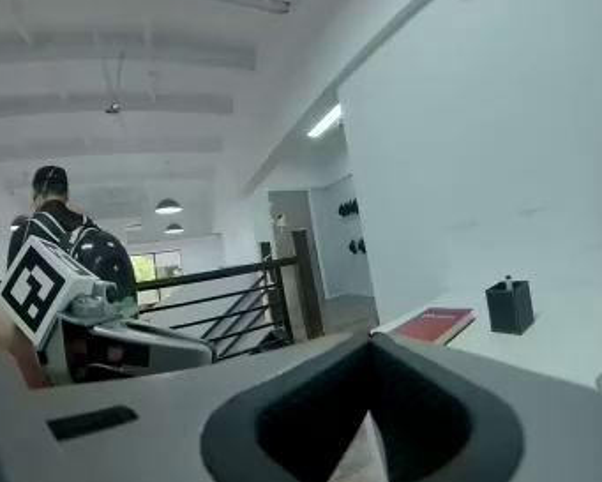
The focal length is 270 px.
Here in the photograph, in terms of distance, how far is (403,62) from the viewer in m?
1.087

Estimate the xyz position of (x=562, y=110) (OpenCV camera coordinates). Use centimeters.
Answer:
(79.7, -40.2, 51.5)

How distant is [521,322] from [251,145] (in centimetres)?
335.9

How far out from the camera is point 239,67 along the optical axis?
303.4 centimetres

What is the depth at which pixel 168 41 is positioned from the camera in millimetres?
2574

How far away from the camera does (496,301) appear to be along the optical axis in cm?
54.2

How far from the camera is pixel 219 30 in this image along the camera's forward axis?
2.556 meters

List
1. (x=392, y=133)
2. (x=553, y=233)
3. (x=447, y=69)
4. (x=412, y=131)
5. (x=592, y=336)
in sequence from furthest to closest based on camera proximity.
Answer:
1. (x=392, y=133)
2. (x=412, y=131)
3. (x=447, y=69)
4. (x=553, y=233)
5. (x=592, y=336)

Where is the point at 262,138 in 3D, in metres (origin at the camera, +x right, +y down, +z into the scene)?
(-0.468, -1.137, 2.932)

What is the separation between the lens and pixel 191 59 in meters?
2.778

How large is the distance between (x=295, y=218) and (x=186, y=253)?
2481 mm

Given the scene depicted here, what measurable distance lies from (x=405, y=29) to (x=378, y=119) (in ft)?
1.654

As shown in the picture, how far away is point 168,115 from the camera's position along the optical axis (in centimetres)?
388.3

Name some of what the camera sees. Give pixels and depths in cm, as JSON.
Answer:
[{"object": "pen holder", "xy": [512, 308], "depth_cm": 49.9}]

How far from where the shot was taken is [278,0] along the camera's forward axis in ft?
6.575

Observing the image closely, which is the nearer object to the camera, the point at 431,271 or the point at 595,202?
the point at 595,202

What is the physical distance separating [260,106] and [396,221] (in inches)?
93.43

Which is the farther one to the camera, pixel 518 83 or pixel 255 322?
pixel 255 322
